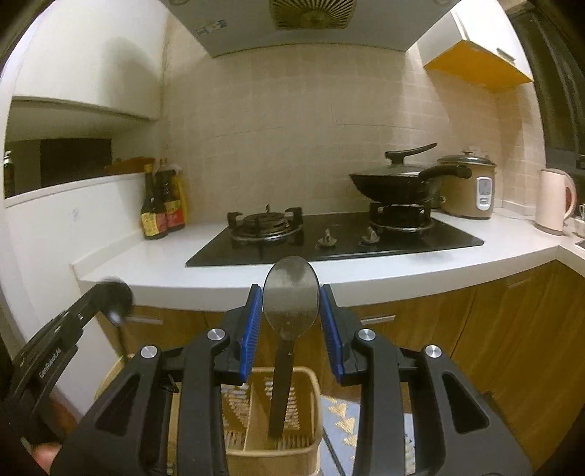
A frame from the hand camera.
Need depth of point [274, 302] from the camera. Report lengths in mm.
118 mm

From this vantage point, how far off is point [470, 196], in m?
0.621 m

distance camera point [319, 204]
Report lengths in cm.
90.3 cm

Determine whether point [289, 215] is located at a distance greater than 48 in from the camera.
no

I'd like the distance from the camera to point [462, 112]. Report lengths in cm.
72.8 cm

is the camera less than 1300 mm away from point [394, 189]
yes

